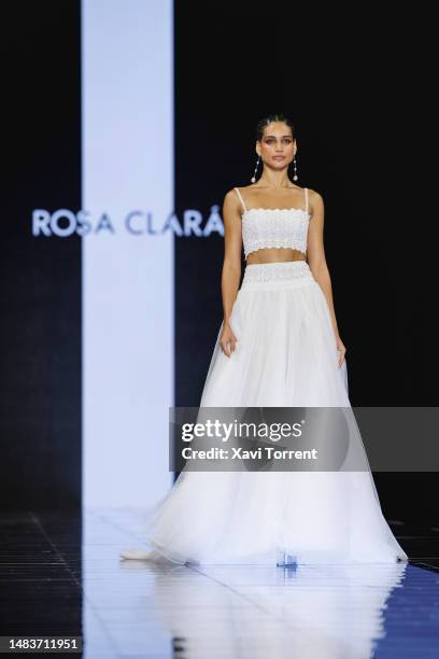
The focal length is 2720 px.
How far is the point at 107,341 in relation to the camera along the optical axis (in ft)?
49.2

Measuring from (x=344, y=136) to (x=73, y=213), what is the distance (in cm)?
158

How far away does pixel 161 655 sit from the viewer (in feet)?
15.6

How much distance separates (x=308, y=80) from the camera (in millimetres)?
14758

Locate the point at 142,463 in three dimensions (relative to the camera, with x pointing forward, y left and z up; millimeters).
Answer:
(14953, 423, -737)

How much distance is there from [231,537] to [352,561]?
0.36m

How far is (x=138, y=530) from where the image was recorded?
1109 cm

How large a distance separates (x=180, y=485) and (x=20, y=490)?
6731mm

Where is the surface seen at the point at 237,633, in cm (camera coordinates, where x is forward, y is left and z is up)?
(525, -3, -59)

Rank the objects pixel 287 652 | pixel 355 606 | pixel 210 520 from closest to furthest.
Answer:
pixel 287 652, pixel 355 606, pixel 210 520

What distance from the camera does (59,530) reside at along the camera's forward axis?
37.3 ft

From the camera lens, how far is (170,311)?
49.4 ft

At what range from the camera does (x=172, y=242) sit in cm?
1503

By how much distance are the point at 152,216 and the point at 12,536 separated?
182 inches

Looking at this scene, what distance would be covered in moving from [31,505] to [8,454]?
31cm

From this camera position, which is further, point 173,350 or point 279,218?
point 173,350

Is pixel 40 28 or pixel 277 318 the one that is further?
pixel 40 28

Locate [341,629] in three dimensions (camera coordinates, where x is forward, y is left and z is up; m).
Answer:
(5.36, -0.24, -0.59)

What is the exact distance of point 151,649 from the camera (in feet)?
16.0

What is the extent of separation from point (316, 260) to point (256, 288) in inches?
10.5

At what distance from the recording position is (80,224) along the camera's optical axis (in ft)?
48.9

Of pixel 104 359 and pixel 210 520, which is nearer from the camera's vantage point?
pixel 210 520

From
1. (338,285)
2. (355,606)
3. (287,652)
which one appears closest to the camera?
(287,652)
